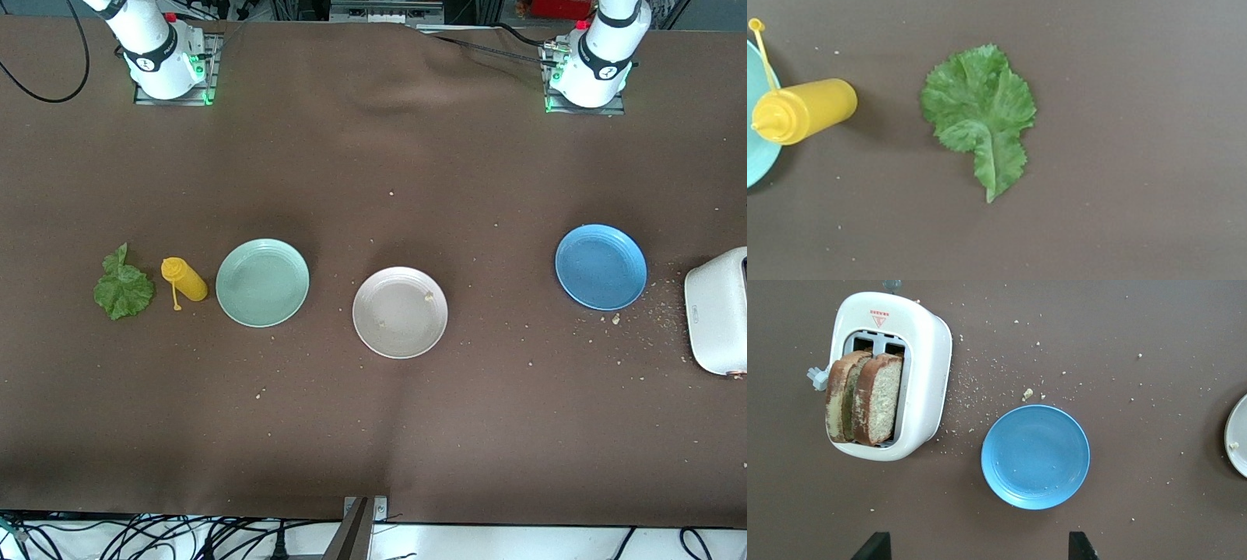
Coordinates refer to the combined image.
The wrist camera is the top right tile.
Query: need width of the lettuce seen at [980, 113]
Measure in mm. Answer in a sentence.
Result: The real-world width of the lettuce seen at [980, 113] is close to 144 mm.
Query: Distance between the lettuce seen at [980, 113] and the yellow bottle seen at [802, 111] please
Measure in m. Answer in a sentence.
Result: Measured in 3D, the distance from the lettuce seen at [980, 113] to the yellow bottle seen at [802, 111] is 0.191 m.
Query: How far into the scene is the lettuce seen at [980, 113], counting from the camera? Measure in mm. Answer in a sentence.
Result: The camera sees the lettuce seen at [980, 113] at a depth of 543 mm.
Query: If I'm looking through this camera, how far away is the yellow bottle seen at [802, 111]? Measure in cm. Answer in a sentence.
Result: The distance from the camera to the yellow bottle seen at [802, 111] is 41.7 cm.
